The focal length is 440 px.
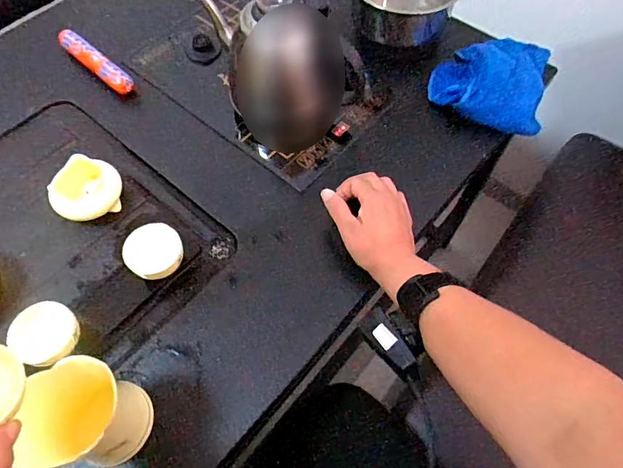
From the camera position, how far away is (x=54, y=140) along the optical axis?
0.594 m

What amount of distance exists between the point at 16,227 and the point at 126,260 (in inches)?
6.88

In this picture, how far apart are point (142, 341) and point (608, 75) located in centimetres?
98.6

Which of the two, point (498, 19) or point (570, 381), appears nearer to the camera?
point (570, 381)

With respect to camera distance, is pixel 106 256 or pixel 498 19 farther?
pixel 498 19

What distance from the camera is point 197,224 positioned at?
1.767ft

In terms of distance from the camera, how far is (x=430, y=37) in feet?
2.135

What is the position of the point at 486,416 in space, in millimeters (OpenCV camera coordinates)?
(132, 137, 334)

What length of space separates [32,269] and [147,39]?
1.265 feet

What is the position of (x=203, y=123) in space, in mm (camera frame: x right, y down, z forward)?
(-151, -154, 621)

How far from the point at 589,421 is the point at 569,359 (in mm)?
46

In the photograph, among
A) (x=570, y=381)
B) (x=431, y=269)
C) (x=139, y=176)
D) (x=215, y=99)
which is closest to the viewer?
(x=570, y=381)

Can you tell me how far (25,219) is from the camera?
53.1cm

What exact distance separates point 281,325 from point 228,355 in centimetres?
6.4

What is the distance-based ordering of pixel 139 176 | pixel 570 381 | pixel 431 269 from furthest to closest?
pixel 139 176, pixel 431 269, pixel 570 381

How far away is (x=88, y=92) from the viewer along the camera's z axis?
0.632 m

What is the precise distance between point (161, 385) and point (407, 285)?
0.264 m

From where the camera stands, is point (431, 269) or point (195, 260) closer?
point (431, 269)

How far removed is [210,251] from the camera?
52.2 centimetres

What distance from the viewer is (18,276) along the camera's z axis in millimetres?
497

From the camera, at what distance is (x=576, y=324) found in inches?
34.08

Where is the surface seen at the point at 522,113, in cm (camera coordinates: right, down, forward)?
(28.0, -16.0, 58.7)

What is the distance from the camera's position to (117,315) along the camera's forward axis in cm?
47.3
